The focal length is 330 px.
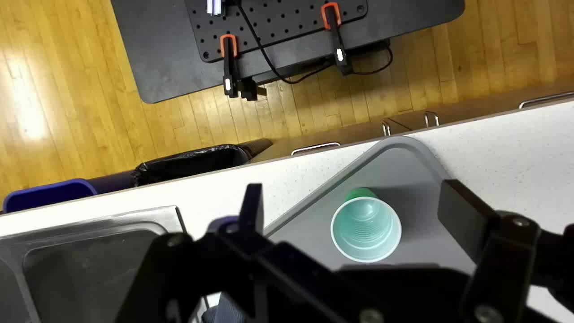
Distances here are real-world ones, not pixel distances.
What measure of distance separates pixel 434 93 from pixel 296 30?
0.94 m

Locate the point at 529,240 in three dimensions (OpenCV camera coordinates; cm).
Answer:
(7.8, 2.5, 10.7)

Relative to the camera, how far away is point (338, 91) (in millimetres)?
1356

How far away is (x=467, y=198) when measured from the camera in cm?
13.7

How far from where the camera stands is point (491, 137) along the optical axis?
507 mm

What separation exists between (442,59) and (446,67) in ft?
0.11

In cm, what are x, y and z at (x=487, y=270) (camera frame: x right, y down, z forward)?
(5.2, 2.9, 8.7)

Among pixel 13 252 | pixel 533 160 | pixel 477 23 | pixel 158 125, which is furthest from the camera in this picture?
pixel 158 125

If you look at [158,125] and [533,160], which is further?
[158,125]

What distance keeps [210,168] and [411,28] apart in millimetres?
694

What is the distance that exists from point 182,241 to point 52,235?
722mm

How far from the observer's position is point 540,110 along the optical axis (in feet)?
1.61

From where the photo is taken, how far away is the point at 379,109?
4.391 ft

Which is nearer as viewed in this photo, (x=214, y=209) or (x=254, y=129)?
(x=214, y=209)

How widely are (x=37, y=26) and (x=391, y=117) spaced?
1.60m

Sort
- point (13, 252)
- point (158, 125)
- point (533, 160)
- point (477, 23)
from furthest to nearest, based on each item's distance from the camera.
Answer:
point (158, 125) → point (477, 23) → point (13, 252) → point (533, 160)

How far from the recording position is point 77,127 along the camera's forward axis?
1.54 m

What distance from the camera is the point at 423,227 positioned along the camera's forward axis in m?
0.55

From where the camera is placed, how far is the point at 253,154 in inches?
42.70

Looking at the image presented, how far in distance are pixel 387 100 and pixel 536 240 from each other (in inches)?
50.71

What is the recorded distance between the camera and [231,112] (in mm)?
1438

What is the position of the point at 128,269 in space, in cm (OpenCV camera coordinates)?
(-32.0, 21.5, 65.5)

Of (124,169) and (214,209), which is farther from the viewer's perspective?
(124,169)
